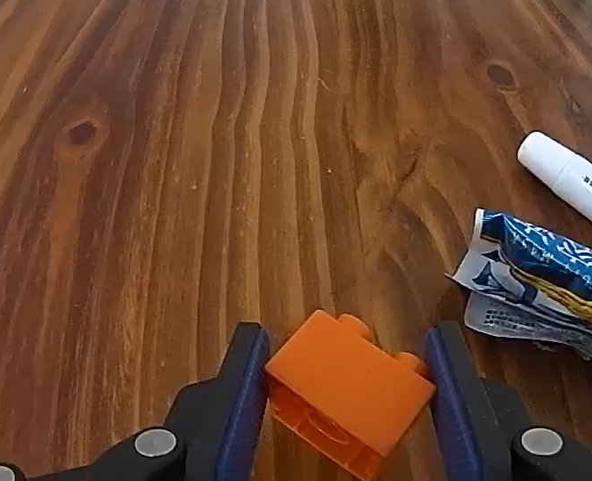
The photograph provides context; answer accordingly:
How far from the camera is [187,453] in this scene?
0.082m

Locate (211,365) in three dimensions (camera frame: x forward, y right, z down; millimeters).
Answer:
(160, -25, 37)

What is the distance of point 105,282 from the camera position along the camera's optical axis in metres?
0.175

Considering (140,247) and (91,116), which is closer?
(140,247)

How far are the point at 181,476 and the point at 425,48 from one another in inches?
9.89

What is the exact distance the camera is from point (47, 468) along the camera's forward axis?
0.136m

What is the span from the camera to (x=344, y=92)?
242 mm

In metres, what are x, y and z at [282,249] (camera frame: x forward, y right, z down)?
(0.187, -0.005, 0.003)

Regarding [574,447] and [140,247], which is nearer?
[574,447]

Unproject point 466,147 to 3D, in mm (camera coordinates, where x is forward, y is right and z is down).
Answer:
(223, 72, -39)

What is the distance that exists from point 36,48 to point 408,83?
0.654 feet

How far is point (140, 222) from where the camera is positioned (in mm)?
192

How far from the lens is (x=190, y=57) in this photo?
257 mm

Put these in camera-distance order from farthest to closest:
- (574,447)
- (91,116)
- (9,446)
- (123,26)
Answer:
(123,26) → (91,116) → (9,446) → (574,447)

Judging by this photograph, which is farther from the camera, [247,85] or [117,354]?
[247,85]

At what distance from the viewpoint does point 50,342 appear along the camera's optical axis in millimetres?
161

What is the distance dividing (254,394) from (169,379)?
0.197 ft

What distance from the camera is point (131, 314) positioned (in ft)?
0.554

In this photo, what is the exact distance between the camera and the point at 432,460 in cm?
14.3

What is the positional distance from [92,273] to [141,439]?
10.6 cm

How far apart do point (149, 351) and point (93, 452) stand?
36 millimetres

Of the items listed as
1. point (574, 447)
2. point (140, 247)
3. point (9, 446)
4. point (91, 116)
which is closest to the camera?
point (574, 447)

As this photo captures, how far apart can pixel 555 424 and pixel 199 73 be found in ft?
0.688
